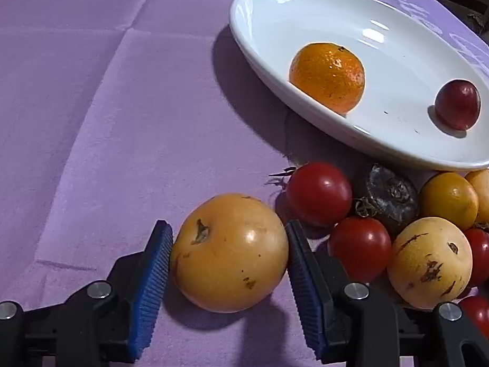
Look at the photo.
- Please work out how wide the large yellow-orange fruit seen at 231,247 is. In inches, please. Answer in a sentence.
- The span of the large yellow-orange fruit seen at 231,247 from edge to edge is 1.5 in.
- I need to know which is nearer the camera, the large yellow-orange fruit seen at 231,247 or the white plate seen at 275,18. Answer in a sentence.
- Measured from the camera, the closer of the large yellow-orange fruit seen at 231,247 and the white plate seen at 275,18 is the large yellow-orange fruit.
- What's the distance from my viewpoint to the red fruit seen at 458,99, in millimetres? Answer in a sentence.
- The red fruit seen at 458,99 is at a depth of 204 mm.
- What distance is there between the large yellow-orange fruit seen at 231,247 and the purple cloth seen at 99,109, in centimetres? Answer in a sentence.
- The distance of the large yellow-orange fruit seen at 231,247 from the purple cloth seen at 99,109 is about 13.2 cm.
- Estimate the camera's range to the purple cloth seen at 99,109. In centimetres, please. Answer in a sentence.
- The purple cloth seen at 99,109 lies at roughly 18.8 cm from the camera.
